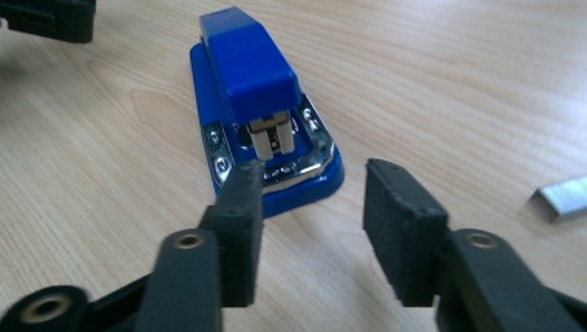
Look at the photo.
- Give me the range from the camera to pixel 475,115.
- Approximately 16.8 cm
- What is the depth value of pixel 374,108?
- Approximately 17.8 cm
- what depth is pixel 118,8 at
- Approximately 28.4 cm
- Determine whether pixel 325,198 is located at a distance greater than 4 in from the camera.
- Yep
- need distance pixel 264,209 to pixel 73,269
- Approximately 8.4 cm
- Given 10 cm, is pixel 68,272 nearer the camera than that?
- Nope
